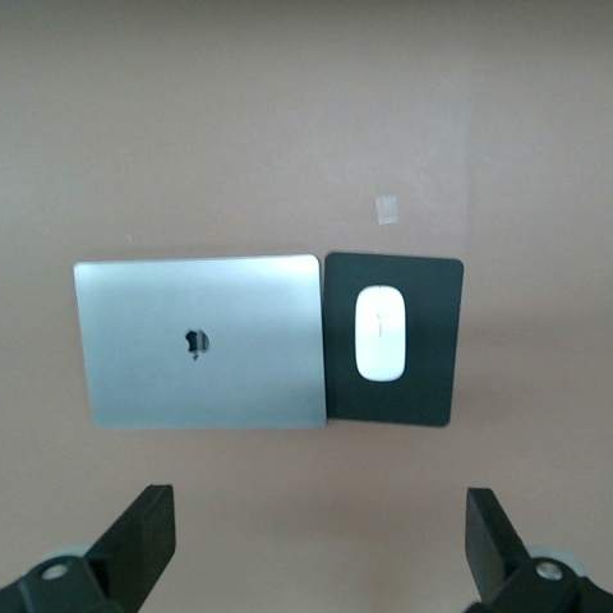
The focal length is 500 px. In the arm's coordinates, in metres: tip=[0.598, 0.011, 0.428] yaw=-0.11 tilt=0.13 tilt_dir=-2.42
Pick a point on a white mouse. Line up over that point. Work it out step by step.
White mouse: at (381, 305)
Going straight down, the gripper lands at: (375, 298)
Error right in the picture ≈ 0.007 m
Error up in the picture ≈ -0.008 m
Picture right, in the arm's axes = (cos(yaw), sin(yaw)) = (cos(-0.11), sin(-0.11)) = (0.994, -0.110)
Picture up, in the arm's axes = (-sin(yaw), cos(yaw)) = (0.110, 0.994)
Move = error right * picture right + error up * picture up = 0.007 * (0.994, -0.110) + (-0.008) * (0.110, 0.994) = (0.006, -0.009) m
New position = tip + move = (0.598, 0.011) + (0.006, -0.009) = (0.604, 0.002) m
Distance to move = sqrt(0.006^2 + (-0.009)^2) = 0.011 m
Already lined up (within 0.02 m)? 0.011 < 0.02, so yes
